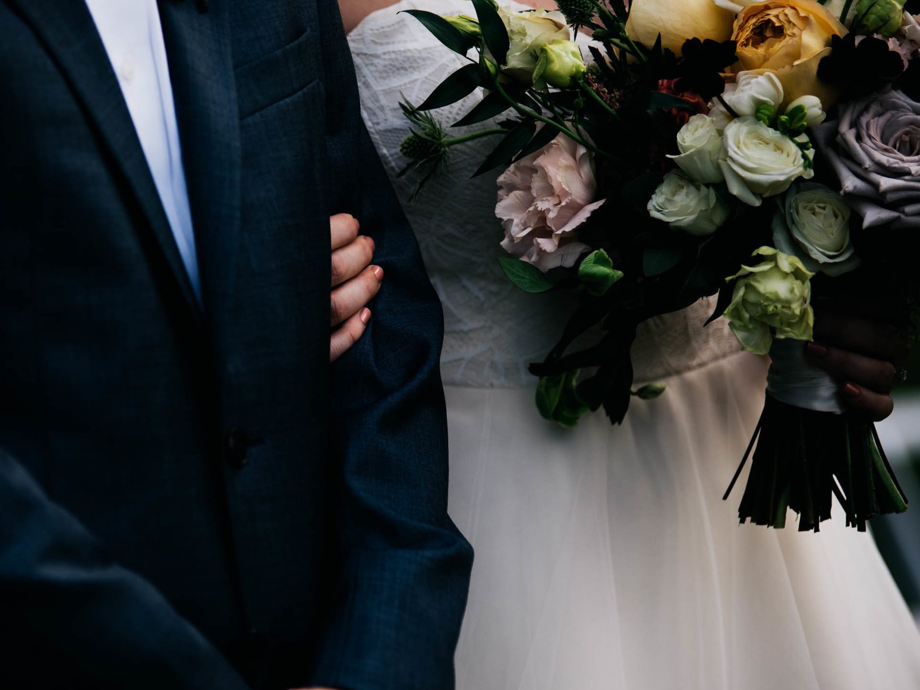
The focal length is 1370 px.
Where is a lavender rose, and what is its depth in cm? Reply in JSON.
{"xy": [895, 159], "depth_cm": 84.4}
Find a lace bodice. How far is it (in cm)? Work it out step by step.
Position in the image: (474, 227)
Edges: (349, 37), (637, 379)
Size in pixels = sqrt((637 - 349)^2 + (379 - 37)^2) = 447 px
Physical size ≈ 33.1 cm
Distance from the camera = focal length * physical size / size in pixels = 1370 * 33.1 / 447 = 101.4 cm
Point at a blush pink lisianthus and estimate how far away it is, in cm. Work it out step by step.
Position in the image: (547, 204)
Edges: (532, 263), (565, 135)
Size in pixels = sqrt((565 - 532)^2 + (263 - 135)^2) = 132 px
Physical size ≈ 8.8 cm
Distance from the camera = focal length * physical size / size in pixels = 1370 * 8.8 / 132 = 91.3 cm
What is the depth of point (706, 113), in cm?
89.3
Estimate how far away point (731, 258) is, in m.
0.897
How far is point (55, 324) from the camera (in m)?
0.695
